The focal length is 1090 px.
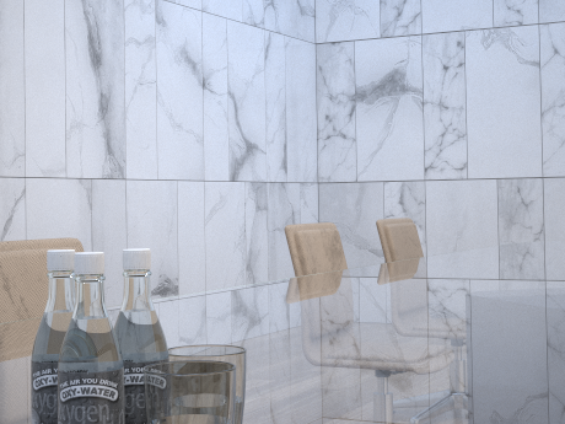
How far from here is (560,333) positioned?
205 centimetres

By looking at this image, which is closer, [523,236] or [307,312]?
[307,312]

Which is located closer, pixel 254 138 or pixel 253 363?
pixel 253 363

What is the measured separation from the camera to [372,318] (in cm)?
235

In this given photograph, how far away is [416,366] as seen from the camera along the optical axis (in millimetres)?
1668

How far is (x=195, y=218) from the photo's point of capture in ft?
25.8

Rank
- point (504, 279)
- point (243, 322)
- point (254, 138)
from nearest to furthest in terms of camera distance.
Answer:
point (243, 322)
point (504, 279)
point (254, 138)

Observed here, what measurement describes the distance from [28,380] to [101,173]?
17.4 ft

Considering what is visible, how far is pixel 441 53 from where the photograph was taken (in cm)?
922

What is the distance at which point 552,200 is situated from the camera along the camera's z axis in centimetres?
884

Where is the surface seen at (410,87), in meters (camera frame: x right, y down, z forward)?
(1.10, -1.07, 9.35)

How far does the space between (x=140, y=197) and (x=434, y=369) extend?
18.7 feet

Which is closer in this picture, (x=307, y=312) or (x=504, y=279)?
(x=307, y=312)

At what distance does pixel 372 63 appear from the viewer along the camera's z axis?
374 inches

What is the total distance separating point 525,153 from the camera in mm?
8926

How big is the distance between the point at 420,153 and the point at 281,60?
1424mm

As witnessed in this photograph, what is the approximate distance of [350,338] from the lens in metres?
2.02

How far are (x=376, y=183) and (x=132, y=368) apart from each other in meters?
8.62

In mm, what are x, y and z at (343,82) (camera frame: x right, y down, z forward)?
(538, -1144, 9628)

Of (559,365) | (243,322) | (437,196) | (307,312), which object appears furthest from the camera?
(437,196)

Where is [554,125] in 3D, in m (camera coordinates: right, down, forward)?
(2.19, -0.70, 8.81)

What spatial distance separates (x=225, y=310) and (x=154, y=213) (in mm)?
4846

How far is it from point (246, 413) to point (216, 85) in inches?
273
